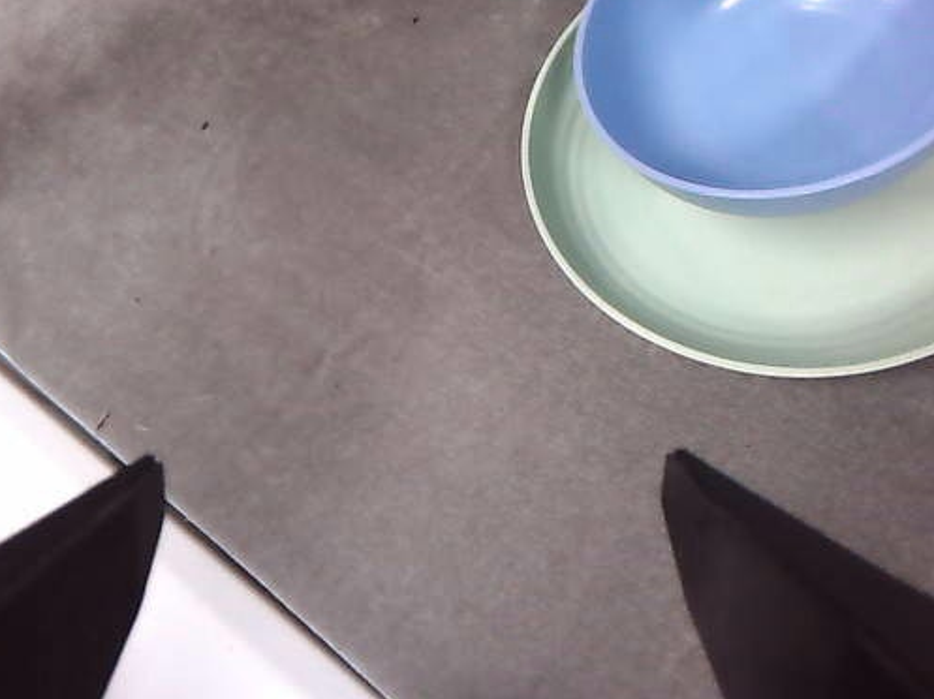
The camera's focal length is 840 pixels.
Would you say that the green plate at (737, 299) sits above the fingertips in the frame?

Yes.

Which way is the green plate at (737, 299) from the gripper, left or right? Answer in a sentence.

With the gripper as reference, the green plate at (737, 299) sits to the right.

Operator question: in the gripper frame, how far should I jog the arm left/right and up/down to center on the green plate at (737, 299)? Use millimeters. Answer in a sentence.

To line the gripper up with the green plate at (737, 299) in its own frame, it should move 123 mm right and 53 mm down.

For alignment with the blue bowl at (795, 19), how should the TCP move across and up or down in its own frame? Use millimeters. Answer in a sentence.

The in-plane displacement from the gripper axis to the blue bowl at (795, 19) amounts to 151 mm right and 45 mm up.

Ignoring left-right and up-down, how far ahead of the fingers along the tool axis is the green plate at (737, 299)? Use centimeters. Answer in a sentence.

The forward distance from the fingertips along the tool axis to the green plate at (737, 299) is 19.5 cm.

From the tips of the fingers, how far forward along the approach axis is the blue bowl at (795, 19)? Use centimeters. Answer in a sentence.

To be level with the blue bowl at (795, 19), the gripper must still advance 24.6 cm.

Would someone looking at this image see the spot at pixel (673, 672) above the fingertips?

No.

